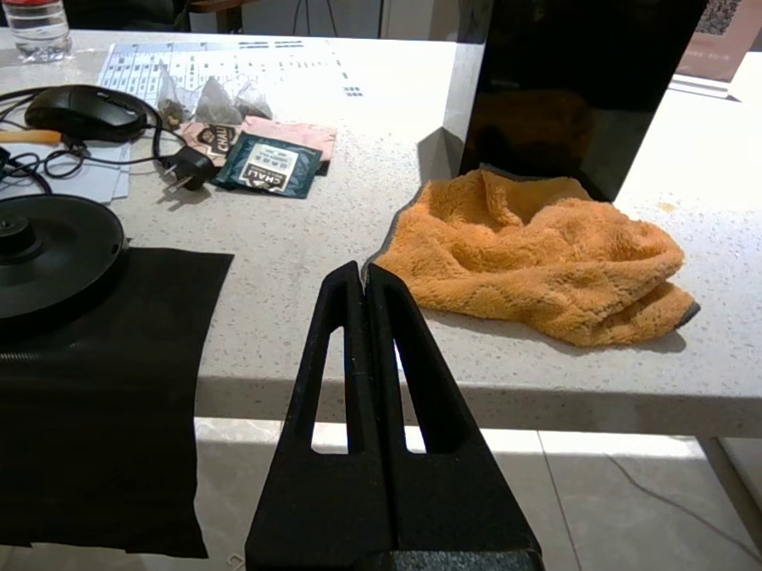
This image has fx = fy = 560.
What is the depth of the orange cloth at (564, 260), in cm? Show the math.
Physical size ≈ 18.7 cm
Edge pixels: (396, 218), (685, 290)
Size in the image = sqrt((685 - 396)^2 + (290 - 218)^2) = 298 px
Depth = focal length * physical size / size in the image = 560 * 18.7 / 298 = 35.1 cm
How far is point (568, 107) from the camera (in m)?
0.40
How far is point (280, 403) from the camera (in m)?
0.31
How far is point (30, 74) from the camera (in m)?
0.64
